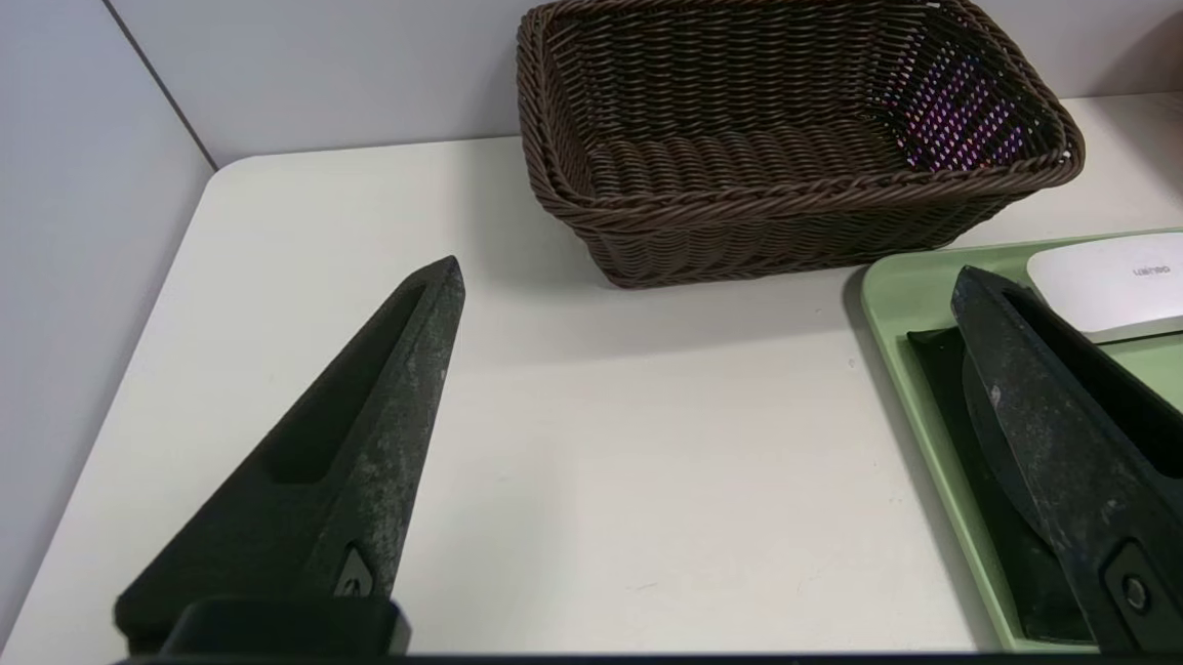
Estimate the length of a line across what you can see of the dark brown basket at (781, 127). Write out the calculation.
Physical span ≈ 29.7 cm
Opposite edges: (524, 148), (1058, 102)
Span in pixels = √((1058 - 524)² + (148 - 102)²) = 536 px
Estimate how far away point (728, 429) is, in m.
0.351
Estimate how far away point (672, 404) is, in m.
0.360
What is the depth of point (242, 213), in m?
0.450
